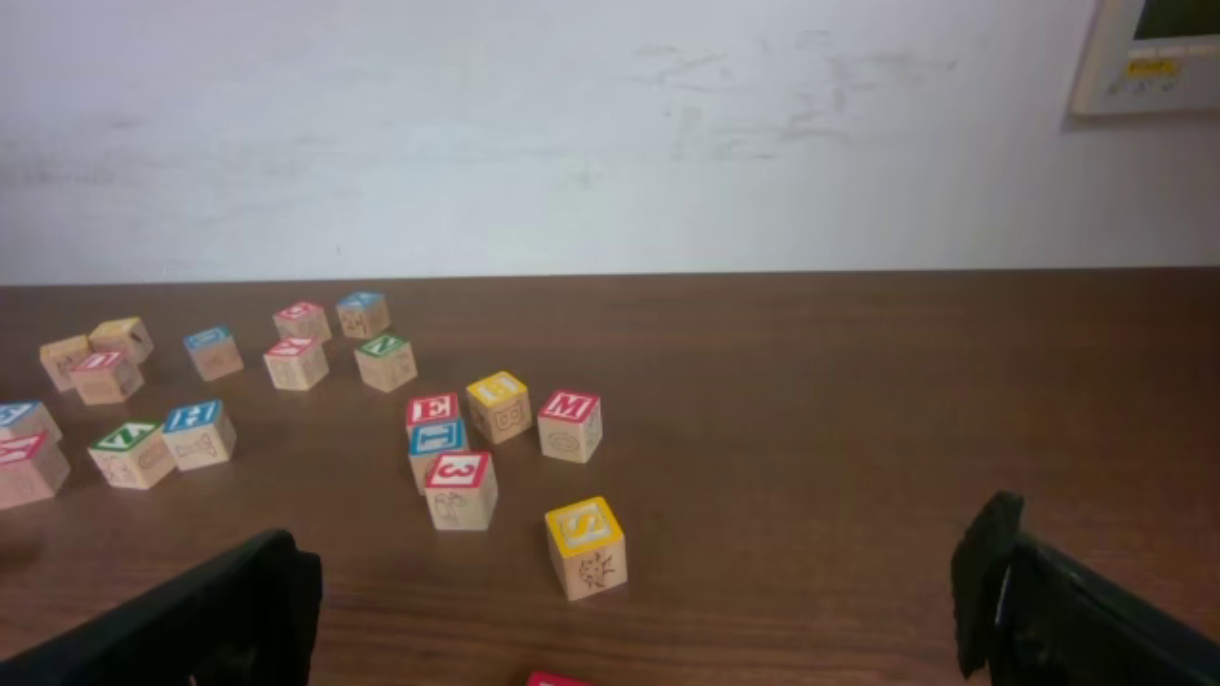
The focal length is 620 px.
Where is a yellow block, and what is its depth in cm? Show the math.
Position in the image: (582, 524)
Endpoints: (553, 537), (614, 516)
Size in the image = √((614 − 553)² + (537 − 516)²) = 65 px
Physical size ≈ 3.1 cm
Distance from the camera = focal length × physical size / size in the image = 620 × 3.1 / 65 = 29.6 cm
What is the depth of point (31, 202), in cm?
65.7
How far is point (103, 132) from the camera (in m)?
0.609
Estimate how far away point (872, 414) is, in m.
0.407
